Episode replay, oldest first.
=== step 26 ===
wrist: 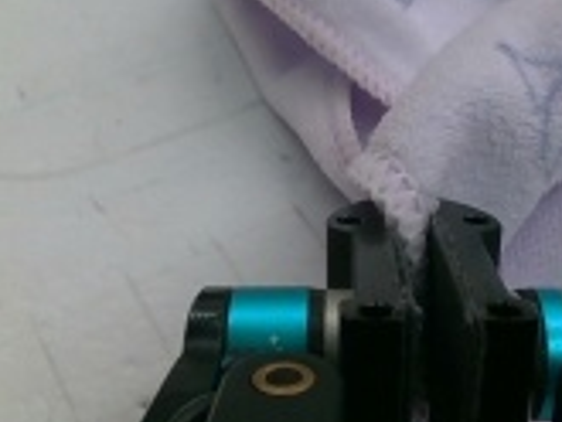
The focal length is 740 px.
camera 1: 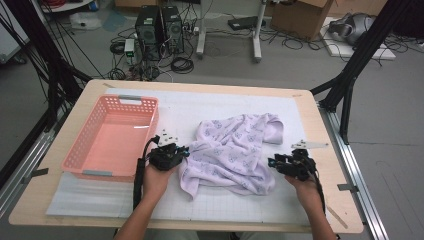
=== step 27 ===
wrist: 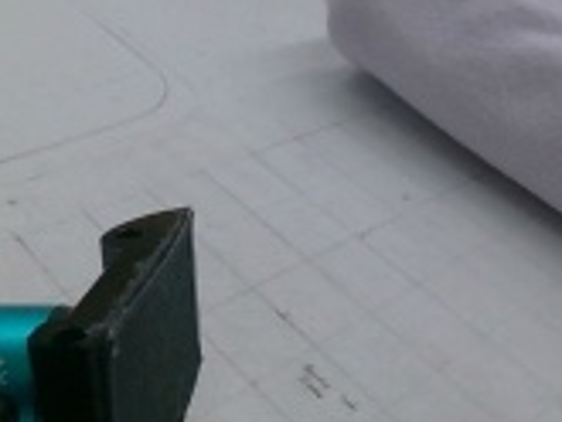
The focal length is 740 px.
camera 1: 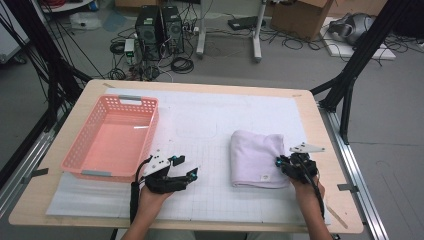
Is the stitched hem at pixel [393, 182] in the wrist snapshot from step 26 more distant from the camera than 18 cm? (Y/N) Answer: N
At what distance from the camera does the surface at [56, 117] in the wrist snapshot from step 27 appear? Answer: approximately 24.1 cm
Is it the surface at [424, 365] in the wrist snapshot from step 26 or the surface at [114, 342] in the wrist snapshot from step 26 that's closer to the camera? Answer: the surface at [424, 365] in the wrist snapshot from step 26
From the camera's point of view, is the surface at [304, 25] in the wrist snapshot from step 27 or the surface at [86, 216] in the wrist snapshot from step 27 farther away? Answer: the surface at [304, 25] in the wrist snapshot from step 27
